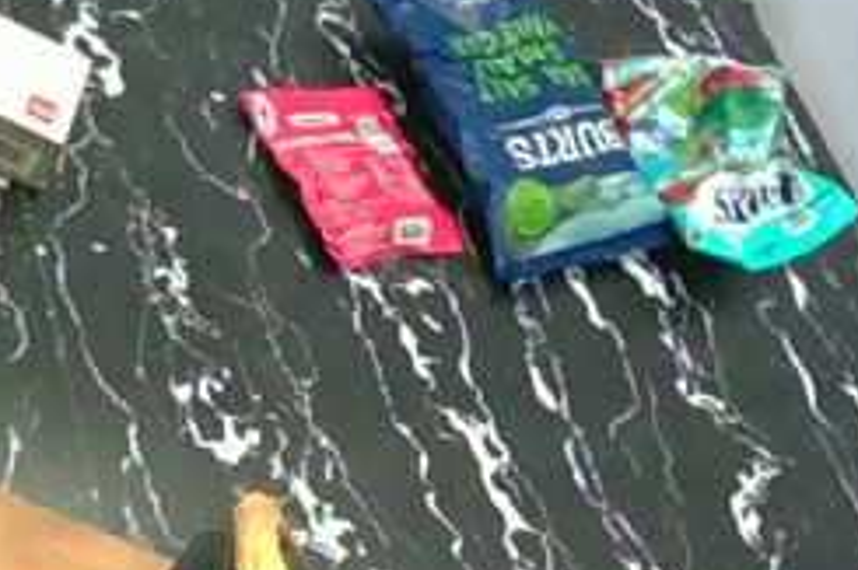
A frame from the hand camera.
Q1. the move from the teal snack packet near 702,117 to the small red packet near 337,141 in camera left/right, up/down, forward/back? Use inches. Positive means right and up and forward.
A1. [-8.3, -1.4, -4.1]

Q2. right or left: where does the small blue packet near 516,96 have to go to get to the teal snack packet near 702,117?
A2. right

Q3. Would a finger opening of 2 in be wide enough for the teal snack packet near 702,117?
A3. Nope.

